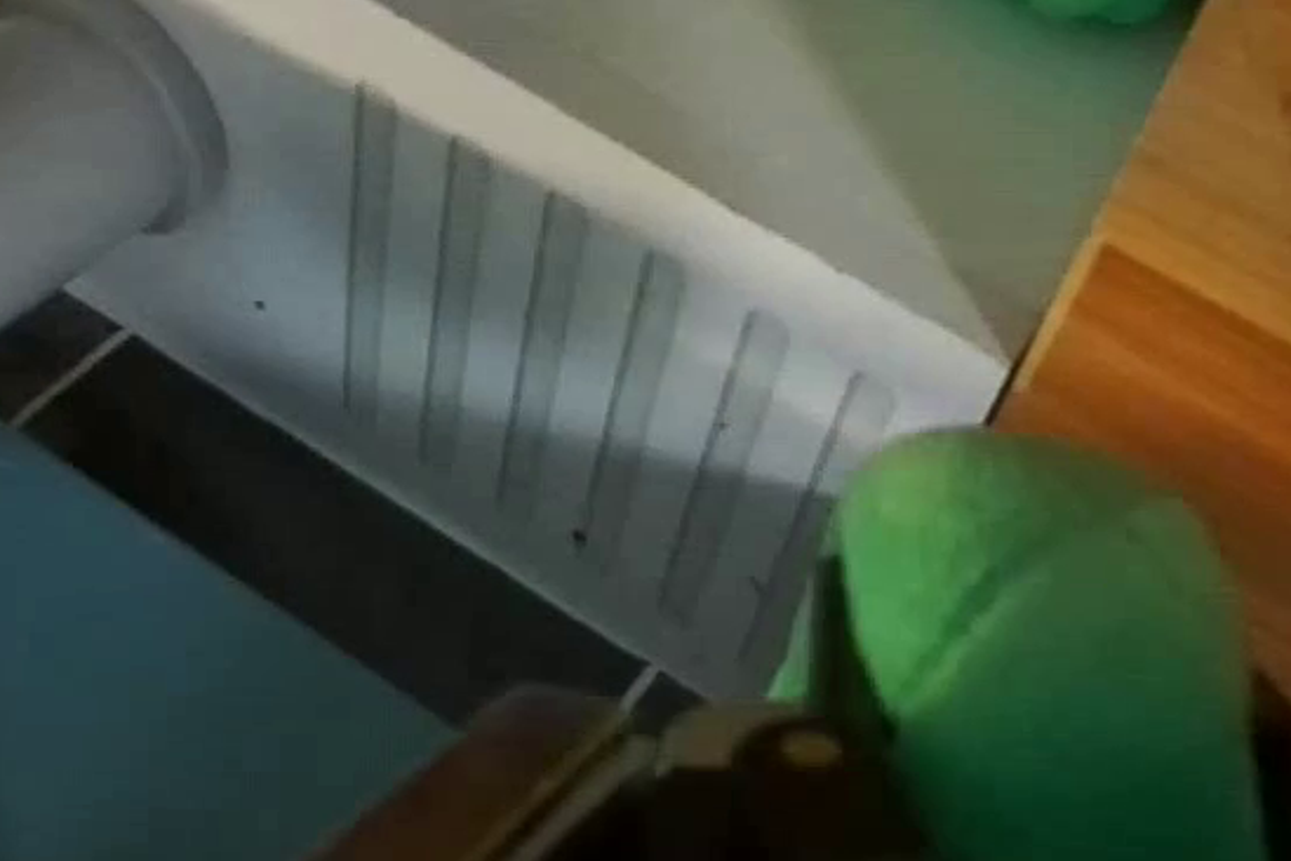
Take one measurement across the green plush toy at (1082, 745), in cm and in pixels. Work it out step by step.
True span ≈ 2.6 cm
Endpoints: (903, 779), (1246, 716)
Apparent span = √((1246 - 903)² + (779 - 716)²) = 349 px
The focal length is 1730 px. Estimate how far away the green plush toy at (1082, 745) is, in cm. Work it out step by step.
Distance from the camera = focal length · true span / apparent span = 1730 · 2.6 / 349 = 12.9 cm
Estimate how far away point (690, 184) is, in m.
0.25
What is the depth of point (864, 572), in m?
0.15
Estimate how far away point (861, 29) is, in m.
0.28
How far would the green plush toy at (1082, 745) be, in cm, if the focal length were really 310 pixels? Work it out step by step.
Distance from the camera = focal length · true span / apparent span = 310 · 2.6 / 349 = 2.3 cm
